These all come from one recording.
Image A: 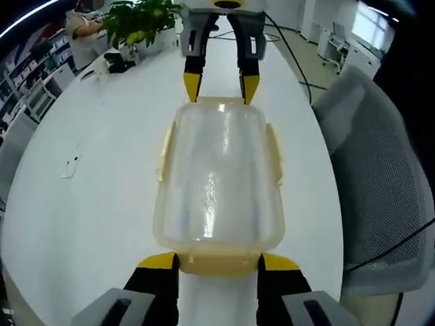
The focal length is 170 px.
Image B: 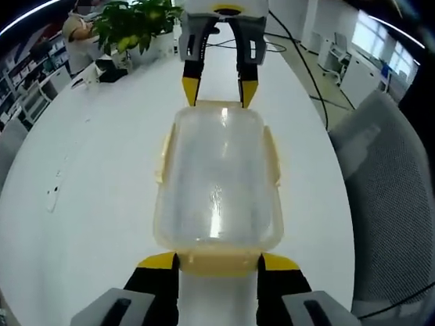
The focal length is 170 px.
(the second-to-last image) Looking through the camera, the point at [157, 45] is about 22 inches away.
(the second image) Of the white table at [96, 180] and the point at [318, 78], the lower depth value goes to the white table at [96, 180].
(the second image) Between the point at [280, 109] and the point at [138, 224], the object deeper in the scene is the point at [280, 109].
